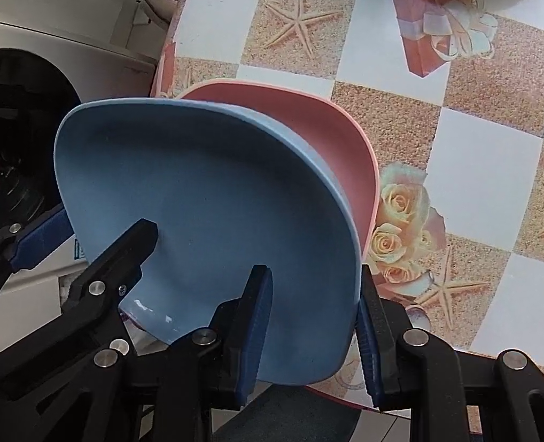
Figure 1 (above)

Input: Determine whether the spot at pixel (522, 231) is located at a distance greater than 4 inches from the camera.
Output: Yep.
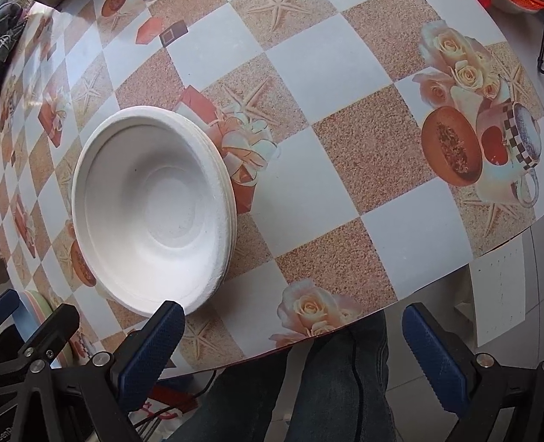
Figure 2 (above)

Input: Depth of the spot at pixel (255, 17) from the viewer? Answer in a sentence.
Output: The distance between the lens and the spot at pixel (255, 17) is 6.1 inches.
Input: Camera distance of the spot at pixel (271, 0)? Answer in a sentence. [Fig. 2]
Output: Seen from the camera, the spot at pixel (271, 0) lies at a depth of 5.9 inches.
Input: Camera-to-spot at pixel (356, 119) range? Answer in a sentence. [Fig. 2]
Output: Seen from the camera, the spot at pixel (356, 119) lies at a depth of 5.9 inches.
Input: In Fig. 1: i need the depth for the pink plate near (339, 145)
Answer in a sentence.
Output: Measured from the camera, the pink plate near (339, 145) is 6.1 inches away.
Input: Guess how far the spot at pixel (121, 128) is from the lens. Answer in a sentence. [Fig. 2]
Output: The depth of the spot at pixel (121, 128) is 5.4 inches.
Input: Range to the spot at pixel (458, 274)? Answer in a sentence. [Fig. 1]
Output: The estimated depth of the spot at pixel (458, 274) from the camera is 6.3 inches.
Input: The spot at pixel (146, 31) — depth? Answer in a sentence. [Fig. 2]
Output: Measured from the camera, the spot at pixel (146, 31) is 6.9 inches away.
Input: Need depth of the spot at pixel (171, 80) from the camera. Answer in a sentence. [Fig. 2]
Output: The estimated depth of the spot at pixel (171, 80) from the camera is 6.9 inches.
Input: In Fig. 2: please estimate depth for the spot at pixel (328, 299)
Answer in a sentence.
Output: Relative to the camera, the spot at pixel (328, 299) sits at a depth of 6.8 inches.
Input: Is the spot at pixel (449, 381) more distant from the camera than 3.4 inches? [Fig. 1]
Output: Nope.
